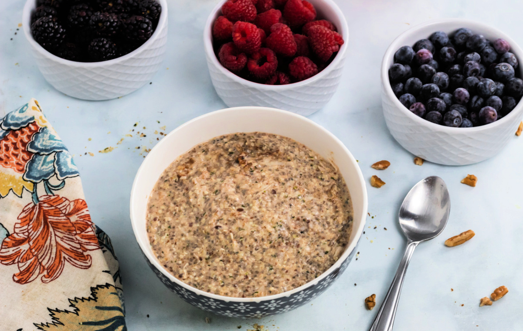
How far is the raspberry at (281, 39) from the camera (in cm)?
75.6
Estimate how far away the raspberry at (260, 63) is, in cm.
75.8
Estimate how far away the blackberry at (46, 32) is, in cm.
76.9
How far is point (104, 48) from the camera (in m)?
0.771
